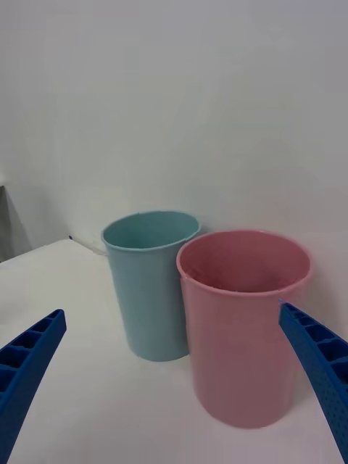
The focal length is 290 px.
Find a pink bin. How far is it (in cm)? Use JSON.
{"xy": [243, 327], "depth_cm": 30.2}
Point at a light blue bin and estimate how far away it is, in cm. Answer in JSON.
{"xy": [151, 283], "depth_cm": 41.6}
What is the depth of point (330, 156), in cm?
33.5
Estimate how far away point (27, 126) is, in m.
0.977
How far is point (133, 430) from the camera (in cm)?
38.4
